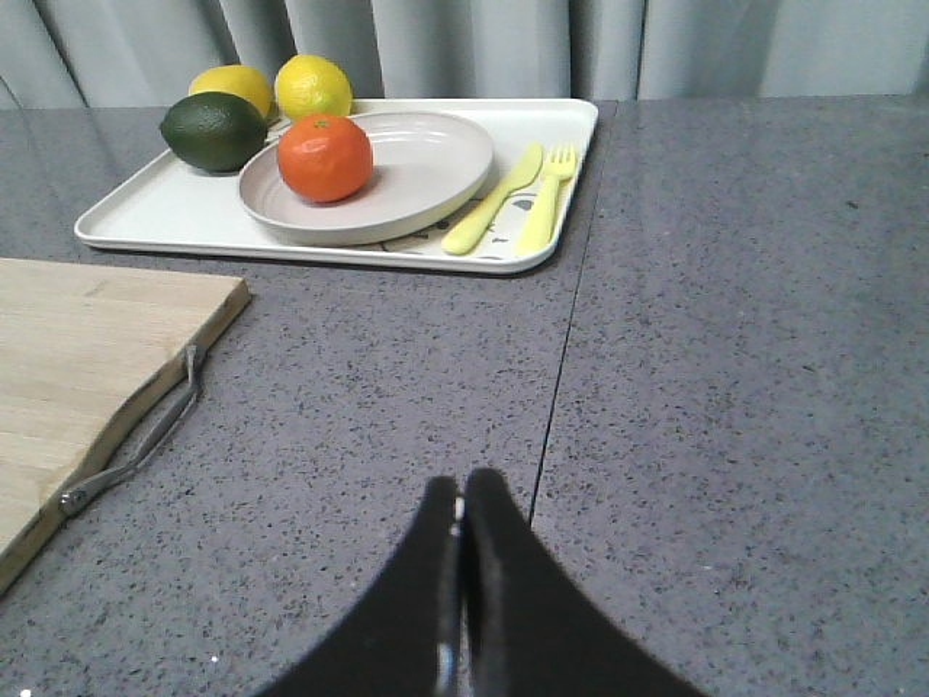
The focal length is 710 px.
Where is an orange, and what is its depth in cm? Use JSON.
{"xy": [324, 159], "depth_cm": 52.3}
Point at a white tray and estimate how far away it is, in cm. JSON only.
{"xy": [161, 212], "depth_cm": 58.1}
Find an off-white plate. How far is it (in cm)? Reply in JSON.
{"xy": [423, 167], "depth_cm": 58.6}
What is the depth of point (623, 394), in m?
0.368
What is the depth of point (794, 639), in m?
0.261
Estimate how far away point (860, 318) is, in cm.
39.4
